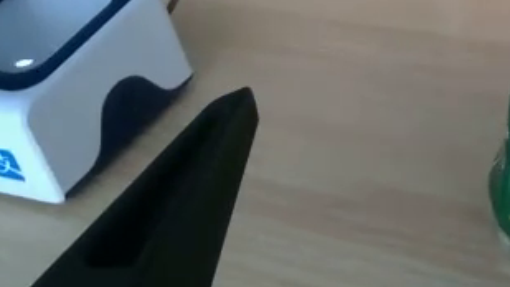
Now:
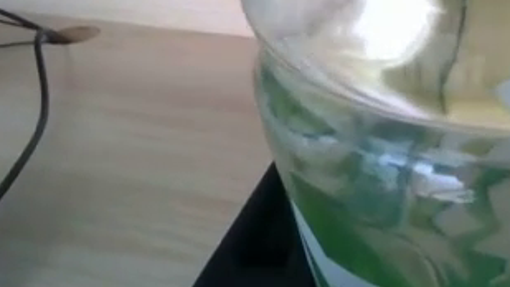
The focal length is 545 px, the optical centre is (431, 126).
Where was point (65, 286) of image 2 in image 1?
[239, 71]
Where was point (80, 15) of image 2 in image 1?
out of view
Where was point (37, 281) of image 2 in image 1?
[216, 69]
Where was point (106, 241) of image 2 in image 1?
[262, 45]
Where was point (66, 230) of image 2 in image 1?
[227, 39]
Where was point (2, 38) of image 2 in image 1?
out of view
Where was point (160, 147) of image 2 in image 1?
out of view
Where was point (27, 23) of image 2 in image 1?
out of view
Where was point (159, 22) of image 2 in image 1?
out of view
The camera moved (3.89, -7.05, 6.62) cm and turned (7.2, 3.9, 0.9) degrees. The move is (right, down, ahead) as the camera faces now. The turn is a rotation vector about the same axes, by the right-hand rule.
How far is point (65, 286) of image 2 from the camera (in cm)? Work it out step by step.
Same point in image 1: (239, 71)
Lens distortion: small
Without the rotation = (239, 71) rotated by (-7.2, -3.9, -0.9) degrees = (197, 143)
Shift in y = 143 - 286 = -143 px
Pixels from centre = 143 - 126 = 17 px
Depth = (focal length * move down - pixels from centre * move ahead) / shift = (545 * (-7.05) - 17 * 6.62) / (-143) = (-3842.25 - 112.54) / (-143) = -3954.79 / (-143) = 27.7 cm
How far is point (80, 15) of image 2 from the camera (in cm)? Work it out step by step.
Same point in image 1: out of view, so can't triangulate
Depth: about 53.6 cm
